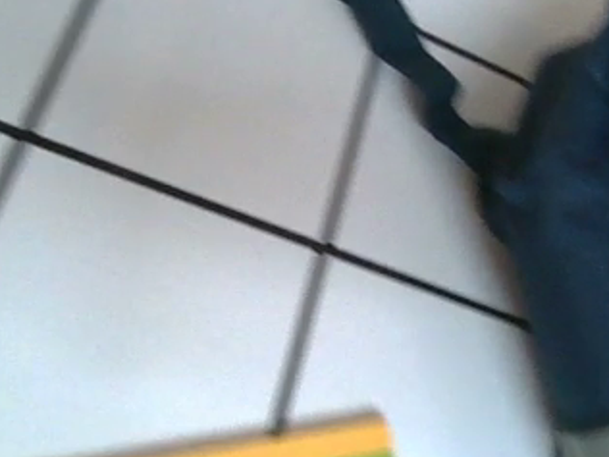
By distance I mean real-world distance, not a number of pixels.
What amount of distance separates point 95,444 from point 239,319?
55 millimetres

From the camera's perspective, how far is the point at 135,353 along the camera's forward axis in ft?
0.74

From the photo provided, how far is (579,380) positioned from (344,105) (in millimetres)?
124

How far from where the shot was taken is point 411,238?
10.47 inches

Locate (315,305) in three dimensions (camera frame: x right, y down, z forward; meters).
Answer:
(0.004, 0.025, 0.247)

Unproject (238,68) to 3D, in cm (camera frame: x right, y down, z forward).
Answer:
(-2.3, -5.5, 26.6)

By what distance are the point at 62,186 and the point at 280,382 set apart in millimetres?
89

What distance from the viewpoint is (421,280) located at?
26.2cm

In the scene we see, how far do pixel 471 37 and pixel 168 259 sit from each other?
0.506 feet

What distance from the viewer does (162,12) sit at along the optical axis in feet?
0.86

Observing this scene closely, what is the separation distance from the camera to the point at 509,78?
0.30 m

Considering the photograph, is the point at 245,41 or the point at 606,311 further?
the point at 245,41

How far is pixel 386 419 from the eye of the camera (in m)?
0.24

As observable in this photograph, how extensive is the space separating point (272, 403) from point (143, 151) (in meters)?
0.09

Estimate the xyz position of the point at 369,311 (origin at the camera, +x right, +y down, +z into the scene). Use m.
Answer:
(0.022, 0.028, 0.252)

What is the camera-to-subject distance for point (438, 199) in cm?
27.5

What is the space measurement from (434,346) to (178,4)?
14.6 centimetres

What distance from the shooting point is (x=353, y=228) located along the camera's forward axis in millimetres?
260

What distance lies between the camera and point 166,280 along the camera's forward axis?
0.769ft
